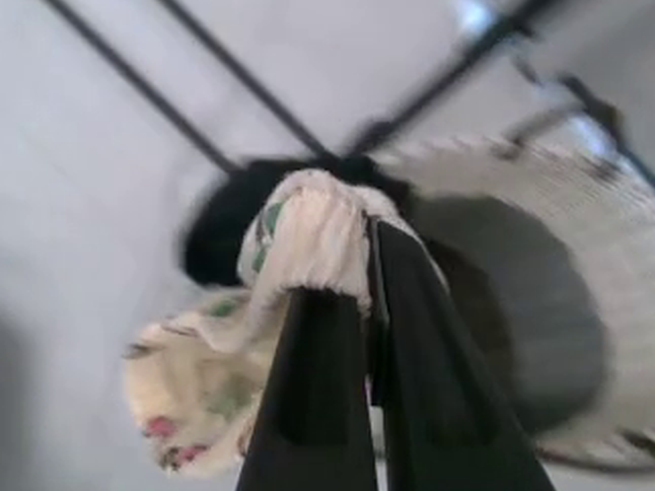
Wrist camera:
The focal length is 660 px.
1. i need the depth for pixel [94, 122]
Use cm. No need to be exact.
97
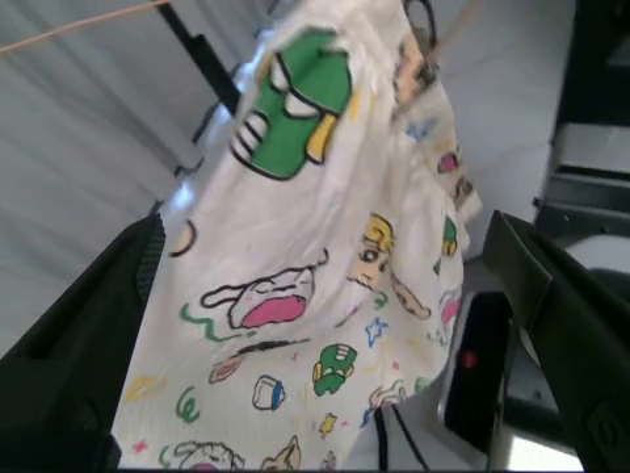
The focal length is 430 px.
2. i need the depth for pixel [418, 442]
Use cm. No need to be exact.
79
